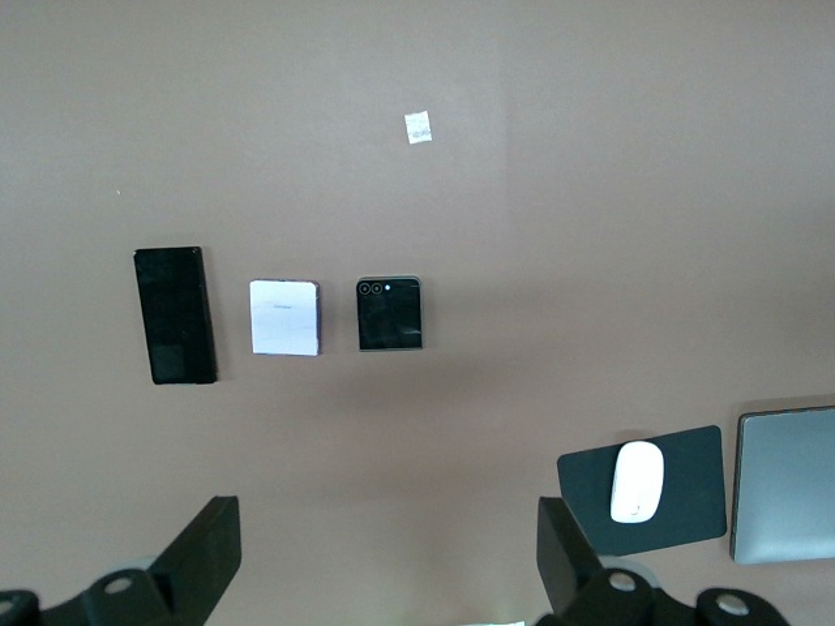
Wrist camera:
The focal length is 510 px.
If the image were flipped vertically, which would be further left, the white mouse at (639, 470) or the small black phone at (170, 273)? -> The small black phone.
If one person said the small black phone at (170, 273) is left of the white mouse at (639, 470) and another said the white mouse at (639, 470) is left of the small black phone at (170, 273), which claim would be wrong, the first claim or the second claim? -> The second claim.
